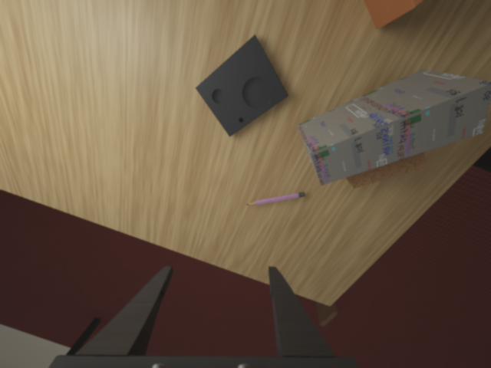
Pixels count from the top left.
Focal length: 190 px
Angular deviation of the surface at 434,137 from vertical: 78°
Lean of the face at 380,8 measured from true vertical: 0°
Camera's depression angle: 62°
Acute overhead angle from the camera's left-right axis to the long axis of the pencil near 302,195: 17°
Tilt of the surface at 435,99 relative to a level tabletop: 78°
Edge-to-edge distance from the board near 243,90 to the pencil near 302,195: 11.4 centimetres
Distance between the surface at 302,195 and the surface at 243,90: 17.4 centimetres
